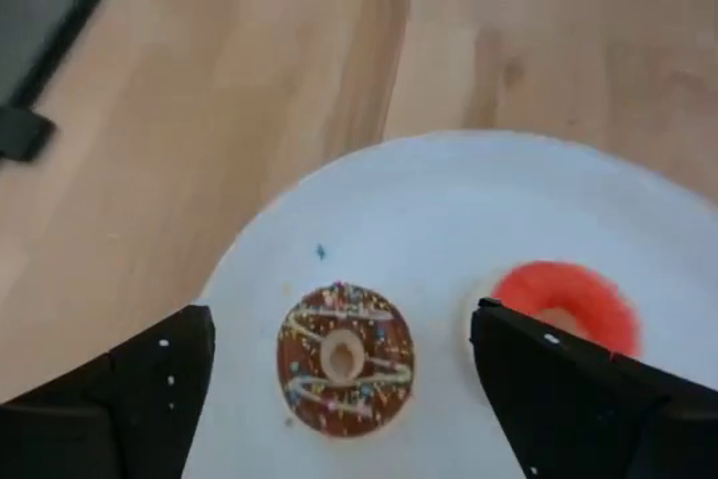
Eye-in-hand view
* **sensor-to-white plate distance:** 15cm.
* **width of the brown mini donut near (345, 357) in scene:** 4cm.
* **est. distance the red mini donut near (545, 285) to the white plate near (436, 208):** 4cm.
